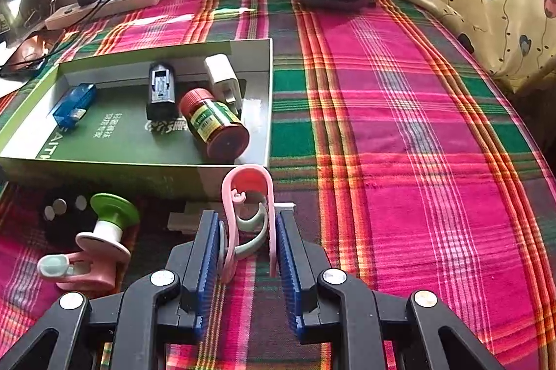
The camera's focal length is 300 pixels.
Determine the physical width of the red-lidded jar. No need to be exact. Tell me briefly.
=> The estimated width of the red-lidded jar is 27 millimeters.
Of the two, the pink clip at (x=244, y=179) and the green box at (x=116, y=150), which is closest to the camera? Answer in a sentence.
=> Of the two, the pink clip at (x=244, y=179) and the green box at (x=116, y=150), the one nearest the camera is the pink clip.
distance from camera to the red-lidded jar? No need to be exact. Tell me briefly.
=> The scene depth at the red-lidded jar is 193 millimeters.
